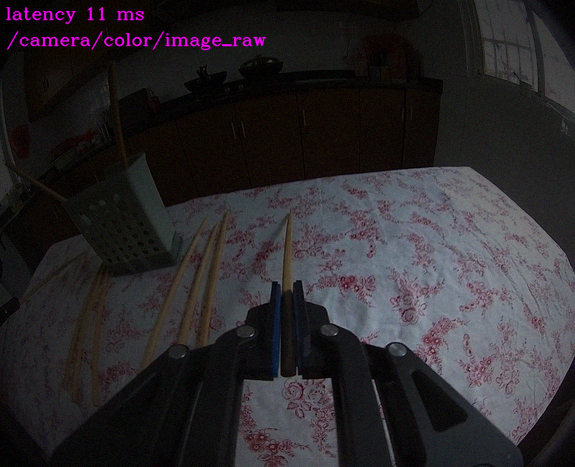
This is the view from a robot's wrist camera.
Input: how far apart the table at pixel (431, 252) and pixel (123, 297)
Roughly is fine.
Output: 0.41 m
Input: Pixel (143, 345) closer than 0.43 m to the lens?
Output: yep
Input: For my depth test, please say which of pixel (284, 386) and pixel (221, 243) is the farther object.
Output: pixel (221, 243)
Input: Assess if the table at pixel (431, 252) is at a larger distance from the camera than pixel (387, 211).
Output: nope
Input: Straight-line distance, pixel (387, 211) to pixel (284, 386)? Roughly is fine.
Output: 0.27 m
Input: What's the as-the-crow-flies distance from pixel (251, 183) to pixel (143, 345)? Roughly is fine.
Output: 1.40 m
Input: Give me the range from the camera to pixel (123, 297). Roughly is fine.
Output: 0.23 m
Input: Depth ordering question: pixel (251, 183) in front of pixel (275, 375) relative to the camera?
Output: nope
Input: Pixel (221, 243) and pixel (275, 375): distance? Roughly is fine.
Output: 0.24 m
